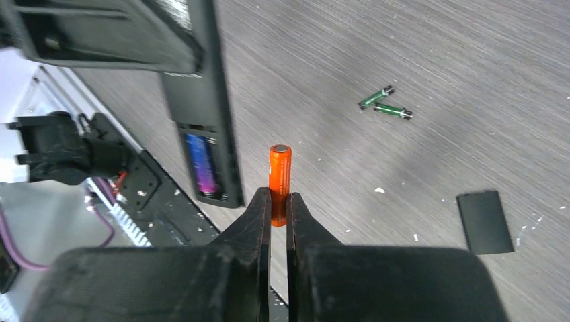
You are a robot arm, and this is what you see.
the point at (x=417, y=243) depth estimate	32.7 centimeters
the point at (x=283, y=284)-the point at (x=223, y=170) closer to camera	The point at (x=223, y=170)
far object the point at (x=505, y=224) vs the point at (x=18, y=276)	The point at (x=18, y=276)
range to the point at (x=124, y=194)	48.6 centimeters
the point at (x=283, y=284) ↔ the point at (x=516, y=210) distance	27.9 centimeters
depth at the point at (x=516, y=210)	29.4 centimeters
